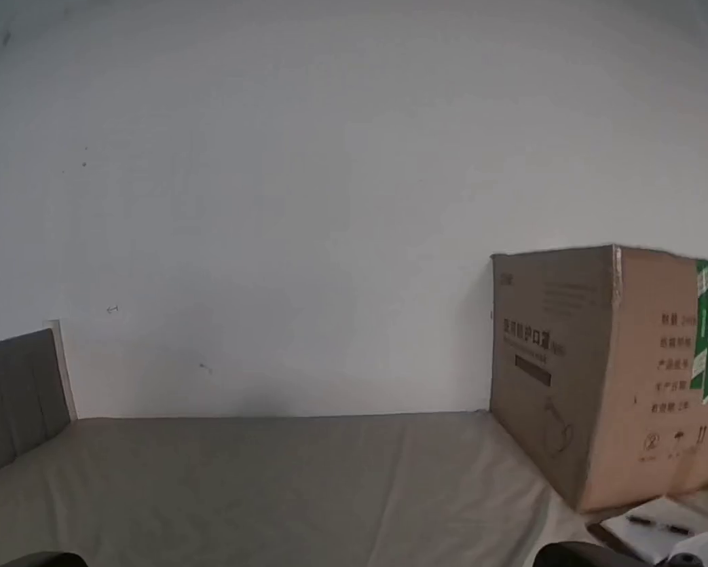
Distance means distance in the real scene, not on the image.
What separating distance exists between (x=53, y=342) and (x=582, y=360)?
1559 millimetres

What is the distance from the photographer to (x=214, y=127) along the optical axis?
114.6 cm

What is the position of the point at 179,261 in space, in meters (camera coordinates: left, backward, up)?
(0.547, -1.149, 0.086)

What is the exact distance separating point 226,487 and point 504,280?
2.992ft

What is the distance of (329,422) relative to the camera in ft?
3.569

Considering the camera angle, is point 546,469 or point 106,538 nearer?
point 106,538

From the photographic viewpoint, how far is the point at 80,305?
3.735 feet

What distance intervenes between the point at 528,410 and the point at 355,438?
1.505 ft

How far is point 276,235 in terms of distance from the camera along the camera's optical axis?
1153mm

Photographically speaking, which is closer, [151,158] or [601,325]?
[601,325]

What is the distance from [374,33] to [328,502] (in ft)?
4.439

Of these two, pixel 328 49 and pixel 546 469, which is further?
pixel 328 49

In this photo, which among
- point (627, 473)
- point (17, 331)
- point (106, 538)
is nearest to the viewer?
point (106, 538)

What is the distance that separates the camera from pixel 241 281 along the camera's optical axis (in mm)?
1152

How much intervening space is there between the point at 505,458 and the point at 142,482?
2.816ft

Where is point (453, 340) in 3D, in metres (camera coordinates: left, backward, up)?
(-0.310, -1.164, -0.167)

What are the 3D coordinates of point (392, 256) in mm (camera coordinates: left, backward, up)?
(-116, -1160, 83)

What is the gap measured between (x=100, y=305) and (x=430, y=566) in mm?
1259

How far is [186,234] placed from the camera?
114.8cm

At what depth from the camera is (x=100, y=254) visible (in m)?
1.141

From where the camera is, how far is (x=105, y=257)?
3.745 ft

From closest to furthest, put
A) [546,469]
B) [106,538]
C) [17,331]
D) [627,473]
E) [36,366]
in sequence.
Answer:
1. [106,538]
2. [627,473]
3. [546,469]
4. [36,366]
5. [17,331]

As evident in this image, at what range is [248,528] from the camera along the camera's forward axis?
0.556 meters
